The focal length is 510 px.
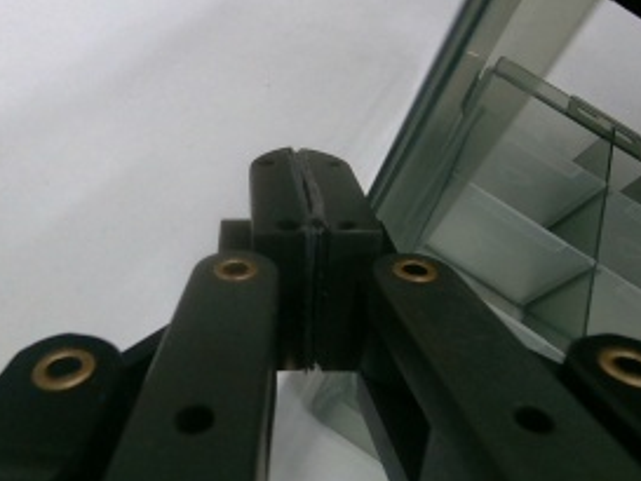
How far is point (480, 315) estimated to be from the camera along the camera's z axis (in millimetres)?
73

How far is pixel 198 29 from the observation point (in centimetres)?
25.9

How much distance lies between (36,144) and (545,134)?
22.7cm

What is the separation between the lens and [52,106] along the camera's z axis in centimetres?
20.1

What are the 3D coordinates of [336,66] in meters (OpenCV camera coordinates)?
(0.008, -0.095, 0.282)

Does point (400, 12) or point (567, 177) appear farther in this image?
point (400, 12)

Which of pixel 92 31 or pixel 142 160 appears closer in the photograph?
pixel 142 160

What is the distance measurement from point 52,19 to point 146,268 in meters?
0.139

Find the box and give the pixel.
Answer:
(592,249)

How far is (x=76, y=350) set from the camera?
64 millimetres

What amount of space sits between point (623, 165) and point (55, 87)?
10.13 inches

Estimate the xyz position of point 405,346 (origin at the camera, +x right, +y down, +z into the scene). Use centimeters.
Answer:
(1.1, 1.4, 7.0)

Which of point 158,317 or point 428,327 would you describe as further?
point 158,317

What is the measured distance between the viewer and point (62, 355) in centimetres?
6.2

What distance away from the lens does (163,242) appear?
0.187m

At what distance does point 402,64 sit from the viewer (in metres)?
0.305

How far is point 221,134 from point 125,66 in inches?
2.23

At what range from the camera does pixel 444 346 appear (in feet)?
0.217
